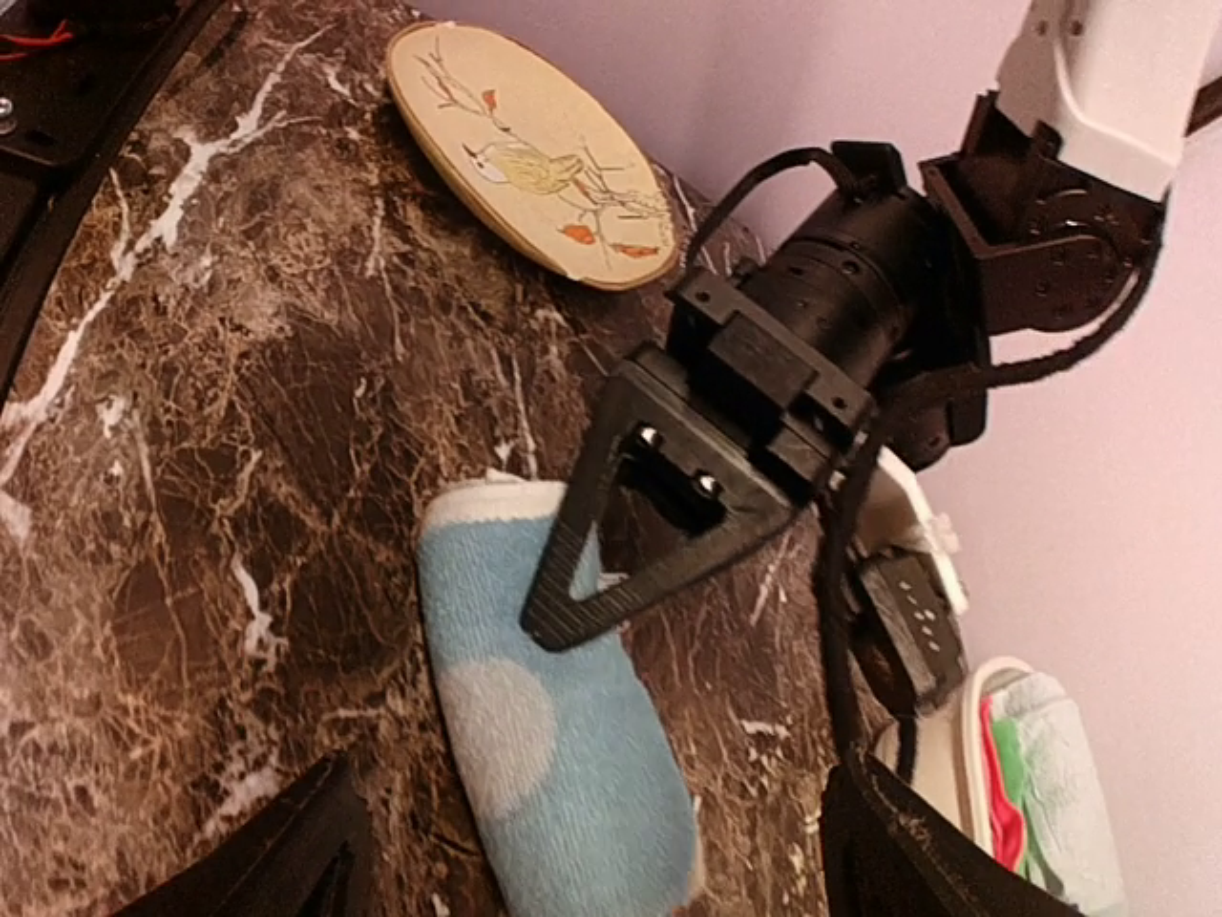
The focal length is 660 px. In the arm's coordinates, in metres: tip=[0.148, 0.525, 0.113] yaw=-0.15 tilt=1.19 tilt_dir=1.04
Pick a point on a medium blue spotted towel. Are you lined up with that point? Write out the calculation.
Medium blue spotted towel: at (575, 784)
Where the gripper would land if lowered vertically: (347, 799)
Error right in the picture ≈ 0.048 m
Error up in the picture ≈ 0.009 m
Picture right, in the arm's axes = (cos(yaw), sin(yaw)) = (cos(-0.15), sin(-0.15)) = (0.989, -0.149)
Picture up, in the arm's axes = (-sin(yaw), cos(yaw)) = (0.149, 0.989)
Move = error right × picture right + error up × picture up = 0.048 × (0.989, -0.149) + 0.009 × (0.149, 0.989) = (0.049, 0.002) m
Goal = tip + move = (0.148, 0.525) + (0.049, 0.002) = (0.197, 0.527) m
Distance to move = √(0.049² + 0.002²) = 0.049 m
Lined up (within 0.02 m)? 0.049 ≥ 0.02, so no
